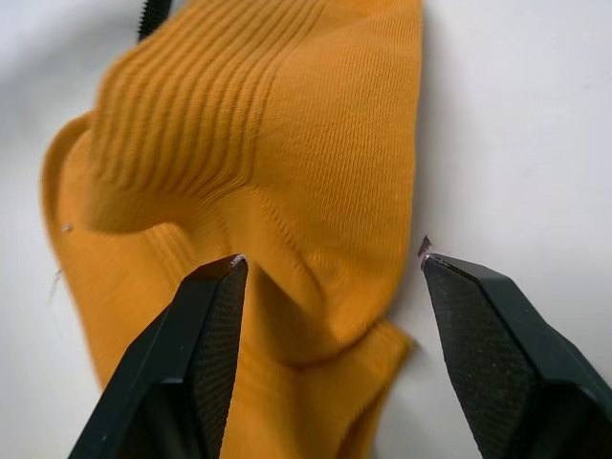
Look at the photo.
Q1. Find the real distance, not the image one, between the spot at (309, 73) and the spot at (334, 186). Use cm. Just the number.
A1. 3.2

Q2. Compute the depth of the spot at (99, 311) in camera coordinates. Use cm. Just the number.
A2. 13.7

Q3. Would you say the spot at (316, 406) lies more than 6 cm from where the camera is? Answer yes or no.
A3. yes

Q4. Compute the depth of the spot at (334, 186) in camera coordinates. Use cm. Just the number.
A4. 9.6

